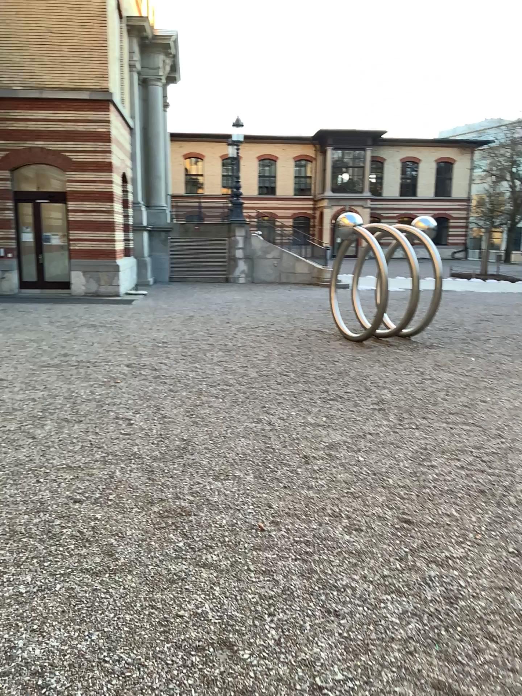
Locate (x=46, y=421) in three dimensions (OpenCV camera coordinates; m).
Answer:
(-1.84, 0.70, 4.96)

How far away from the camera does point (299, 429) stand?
4.96 metres

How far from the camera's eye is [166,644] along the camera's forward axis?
238 cm

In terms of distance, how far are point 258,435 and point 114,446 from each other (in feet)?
3.83

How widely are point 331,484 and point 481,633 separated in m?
1.56

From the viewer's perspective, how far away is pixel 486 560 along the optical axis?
3.07m

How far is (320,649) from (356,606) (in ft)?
1.12

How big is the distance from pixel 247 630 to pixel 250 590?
0.28m

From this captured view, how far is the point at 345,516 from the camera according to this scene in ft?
11.5

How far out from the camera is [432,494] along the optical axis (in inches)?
151

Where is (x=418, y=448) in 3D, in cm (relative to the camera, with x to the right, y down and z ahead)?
(128, 87, 466)

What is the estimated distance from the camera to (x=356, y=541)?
3230 mm

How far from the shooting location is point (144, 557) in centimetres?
299

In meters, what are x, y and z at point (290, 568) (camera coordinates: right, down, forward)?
(0.16, 1.16, 2.94)

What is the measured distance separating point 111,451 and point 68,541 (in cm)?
132

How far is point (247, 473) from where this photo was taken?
4.10 m

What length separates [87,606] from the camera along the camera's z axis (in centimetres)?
259
